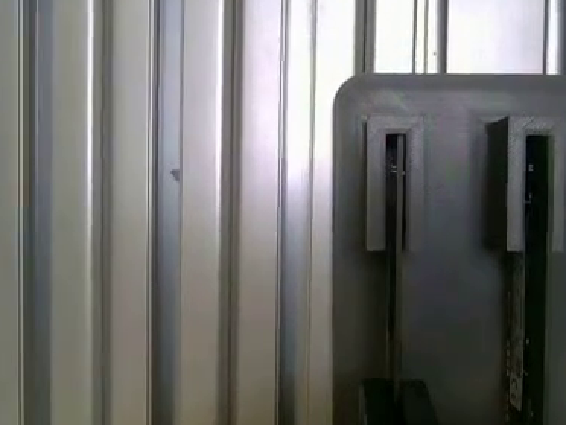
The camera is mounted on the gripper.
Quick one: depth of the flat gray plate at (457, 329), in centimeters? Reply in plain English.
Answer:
The camera is separated from the flat gray plate at (457, 329) by 17.3cm.
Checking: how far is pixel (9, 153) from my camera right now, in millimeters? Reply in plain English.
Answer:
Pixel (9, 153) is at a depth of 194mm.
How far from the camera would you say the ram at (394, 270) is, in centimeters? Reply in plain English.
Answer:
Seen from the camera, the ram at (394, 270) lies at a depth of 16.8cm.
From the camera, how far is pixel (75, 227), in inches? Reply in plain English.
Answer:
Pixel (75, 227) appears at a camera distance of 7.6in.
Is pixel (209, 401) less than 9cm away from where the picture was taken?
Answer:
no
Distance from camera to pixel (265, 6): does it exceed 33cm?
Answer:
no
